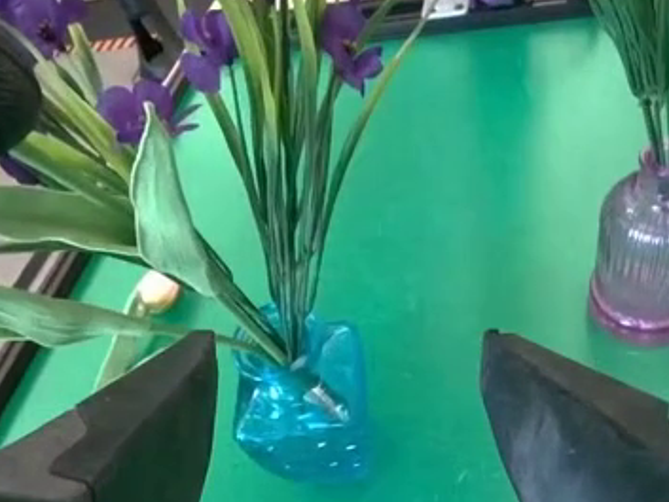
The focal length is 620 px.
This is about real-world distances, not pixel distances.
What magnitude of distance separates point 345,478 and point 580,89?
0.40 m

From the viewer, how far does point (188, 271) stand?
19.0 centimetres

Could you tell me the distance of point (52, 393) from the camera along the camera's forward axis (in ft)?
1.53

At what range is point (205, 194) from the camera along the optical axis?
1.933ft

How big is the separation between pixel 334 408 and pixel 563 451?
227 millimetres

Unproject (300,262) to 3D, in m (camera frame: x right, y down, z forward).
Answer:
(-0.015, 0.005, 0.267)

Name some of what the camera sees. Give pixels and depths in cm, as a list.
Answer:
- blue vase (294, 406): 30.3 cm
- pink vase (652, 254): 33.6 cm

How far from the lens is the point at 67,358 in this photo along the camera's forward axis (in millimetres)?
488

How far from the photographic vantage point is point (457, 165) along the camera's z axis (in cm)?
53.4

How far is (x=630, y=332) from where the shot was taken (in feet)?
1.26

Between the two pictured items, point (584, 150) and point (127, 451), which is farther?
point (584, 150)

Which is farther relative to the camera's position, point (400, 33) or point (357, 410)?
point (400, 33)

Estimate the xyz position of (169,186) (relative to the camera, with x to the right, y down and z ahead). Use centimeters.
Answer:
(-4.2, -1.6, 15.2)

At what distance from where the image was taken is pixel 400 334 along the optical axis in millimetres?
433

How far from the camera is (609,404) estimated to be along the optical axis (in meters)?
0.08

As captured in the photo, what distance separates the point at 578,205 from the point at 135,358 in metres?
0.36

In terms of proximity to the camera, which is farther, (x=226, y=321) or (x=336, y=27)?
(x=226, y=321)
